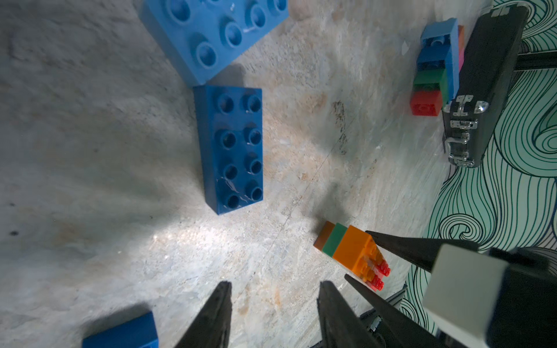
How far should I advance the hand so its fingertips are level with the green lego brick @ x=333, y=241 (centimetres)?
~7.8 cm

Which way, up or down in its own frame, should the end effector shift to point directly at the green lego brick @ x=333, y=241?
down

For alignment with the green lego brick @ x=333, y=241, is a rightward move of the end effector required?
yes

